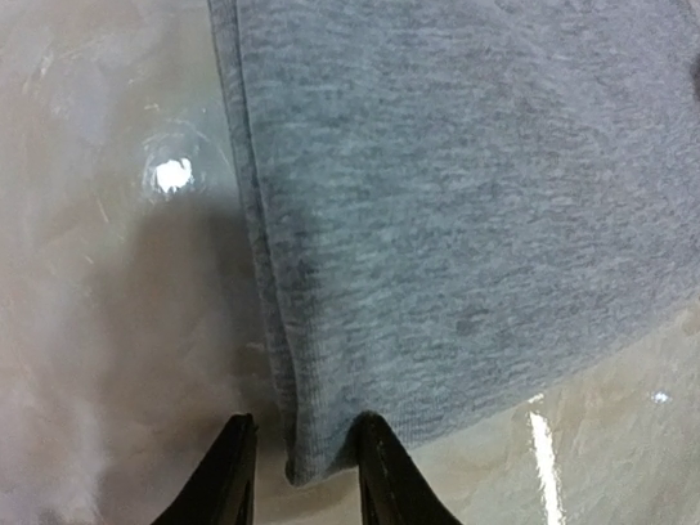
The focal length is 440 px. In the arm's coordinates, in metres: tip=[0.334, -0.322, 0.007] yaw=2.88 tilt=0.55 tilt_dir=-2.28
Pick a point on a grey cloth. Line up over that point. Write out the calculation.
Grey cloth: at (470, 93)
Spot straight below the gripper: (306, 436)
Gap right in the image ≈ 0.049 m
Gap up in the image ≈ 0.087 m
Image right, in the arm's axes = (cos(yaw), sin(yaw)) = (cos(2.88), sin(2.88)) = (-0.966, 0.259)
Image up, in the arm's axes = (-sin(yaw), cos(yaw)) = (-0.259, -0.966)
Move = gap right * image right + gap up * image up = 0.049 * (-0.966, 0.259) + 0.087 * (-0.259, -0.966) = (-0.070, -0.071) m
Target = tip + move = (0.334, -0.322) + (-0.070, -0.071) = (0.264, -0.393) m
Distance to move = sqrt((-0.070)^2 + (-0.071)^2) = 0.100 m
Lined up before the move (within 0.02 m)? 0.100 >= 0.02, so no
